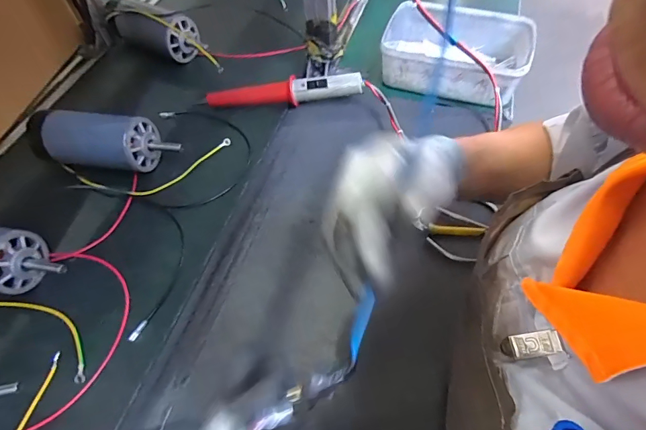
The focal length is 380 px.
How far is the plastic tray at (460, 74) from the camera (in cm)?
60.9
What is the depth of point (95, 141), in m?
0.51
